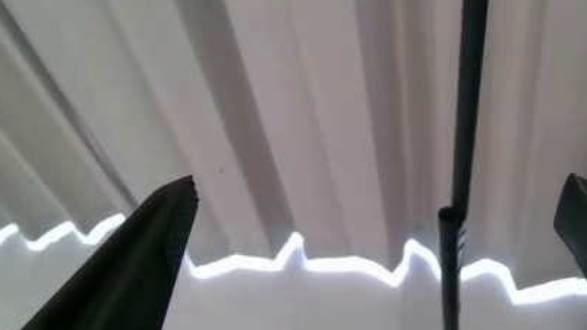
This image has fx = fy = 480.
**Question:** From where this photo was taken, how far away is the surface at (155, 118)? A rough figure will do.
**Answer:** 113cm

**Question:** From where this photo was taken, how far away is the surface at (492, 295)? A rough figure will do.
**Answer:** 117cm

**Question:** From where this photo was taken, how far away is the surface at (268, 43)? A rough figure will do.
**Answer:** 91cm

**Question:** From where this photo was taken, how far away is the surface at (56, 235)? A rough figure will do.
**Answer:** 164cm

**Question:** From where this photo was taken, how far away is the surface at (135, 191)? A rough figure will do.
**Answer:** 134cm

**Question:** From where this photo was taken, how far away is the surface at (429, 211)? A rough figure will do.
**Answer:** 110cm

